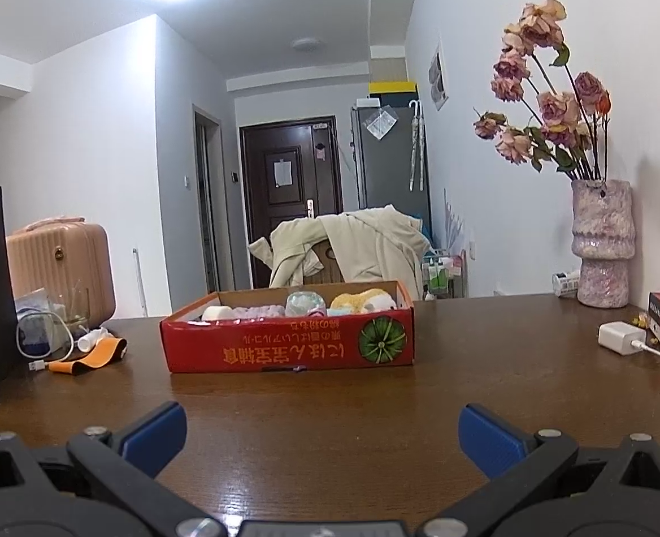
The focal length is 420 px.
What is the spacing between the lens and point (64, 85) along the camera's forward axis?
2824 mm

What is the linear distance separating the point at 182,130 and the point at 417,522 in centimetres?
369.0

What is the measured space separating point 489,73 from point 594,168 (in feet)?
3.130

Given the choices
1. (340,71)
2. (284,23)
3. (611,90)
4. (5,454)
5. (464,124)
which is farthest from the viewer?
(340,71)

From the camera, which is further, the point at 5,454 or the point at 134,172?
the point at 134,172

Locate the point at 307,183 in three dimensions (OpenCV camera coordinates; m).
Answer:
(-0.266, -1.024, 5.006)

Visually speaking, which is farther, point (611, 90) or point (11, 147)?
point (11, 147)

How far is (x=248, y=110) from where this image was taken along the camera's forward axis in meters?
4.898

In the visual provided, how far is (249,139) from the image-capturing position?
497.2 centimetres

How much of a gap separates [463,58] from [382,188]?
1.591 metres

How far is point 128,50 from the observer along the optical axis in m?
2.767

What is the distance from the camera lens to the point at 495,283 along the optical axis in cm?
167.4

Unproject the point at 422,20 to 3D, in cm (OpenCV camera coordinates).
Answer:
(63.6, -172.4, 249.6)

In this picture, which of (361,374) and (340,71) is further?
(340,71)

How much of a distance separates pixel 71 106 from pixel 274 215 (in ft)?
9.103

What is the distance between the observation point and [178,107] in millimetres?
3273

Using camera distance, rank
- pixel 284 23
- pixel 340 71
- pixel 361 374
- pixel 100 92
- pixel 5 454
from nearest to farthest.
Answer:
pixel 5 454, pixel 361 374, pixel 100 92, pixel 284 23, pixel 340 71

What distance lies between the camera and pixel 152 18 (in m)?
2.727

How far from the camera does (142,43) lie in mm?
2756

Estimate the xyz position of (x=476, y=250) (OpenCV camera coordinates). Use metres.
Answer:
(0.711, -0.094, 1.961)

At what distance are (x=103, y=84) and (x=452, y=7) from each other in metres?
2.649

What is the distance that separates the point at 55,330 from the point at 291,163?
14.884ft

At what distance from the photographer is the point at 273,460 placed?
0.311 m
